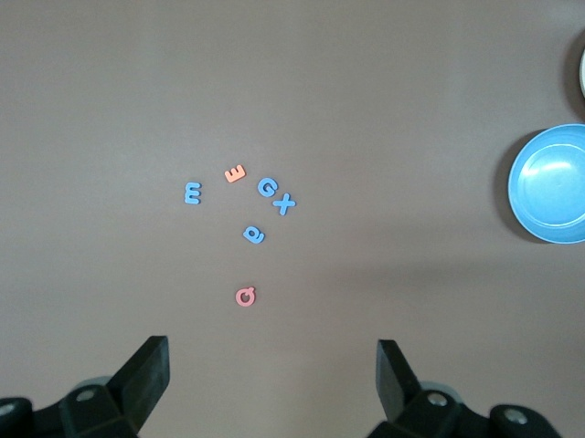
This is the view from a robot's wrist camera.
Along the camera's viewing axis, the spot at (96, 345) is 65 centimeters out.
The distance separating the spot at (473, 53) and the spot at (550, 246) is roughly 36 centimeters.
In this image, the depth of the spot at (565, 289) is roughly 62 centimeters.
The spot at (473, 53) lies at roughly 59 centimeters from the camera.
